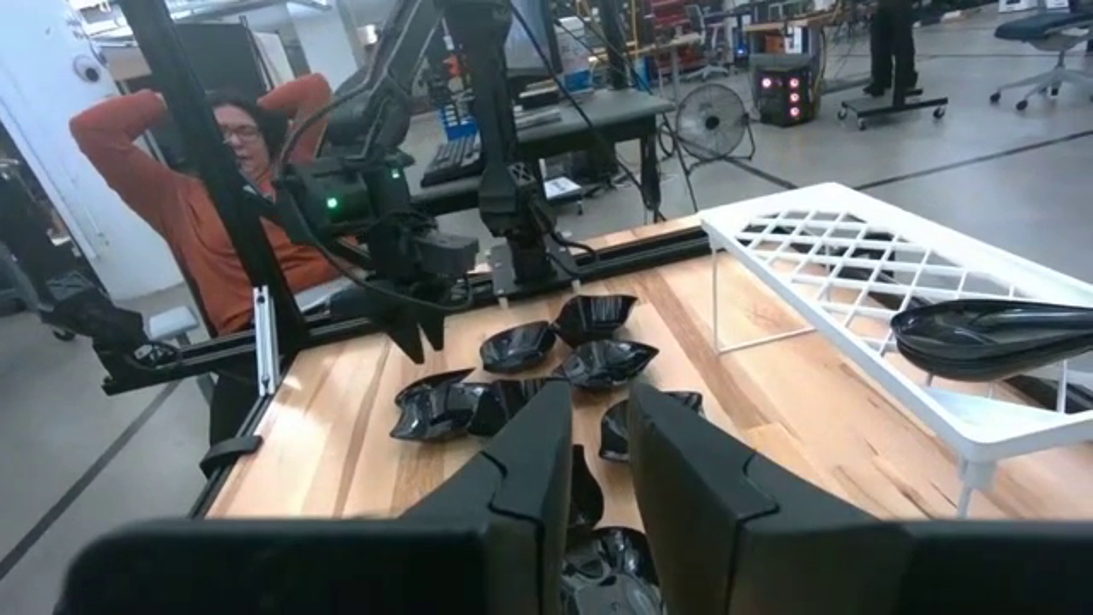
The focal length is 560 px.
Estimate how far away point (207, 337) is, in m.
0.927
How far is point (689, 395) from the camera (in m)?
0.505
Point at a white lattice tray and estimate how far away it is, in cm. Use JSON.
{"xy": [806, 236], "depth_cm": 42.1}
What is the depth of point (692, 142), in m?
3.733
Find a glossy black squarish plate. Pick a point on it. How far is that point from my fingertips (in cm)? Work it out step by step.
Where the fingertips would meet: pixel (600, 405), depth ~ 10.9 cm
Glossy black squarish plate: pixel (593, 315), depth ~ 67.7 cm
Forward = object depth - fingertip depth = 67.7 - 10.9 = 56.8 cm
Right of the fingertips ~ 4.7 cm
Down from the fingertips ~ -1.3 cm
Distance = sqrt(forward**2 + right**2 + down**2) = sqrt(56.8**2 + 4.7**2 + (-1.3)**2) = 57.0 cm
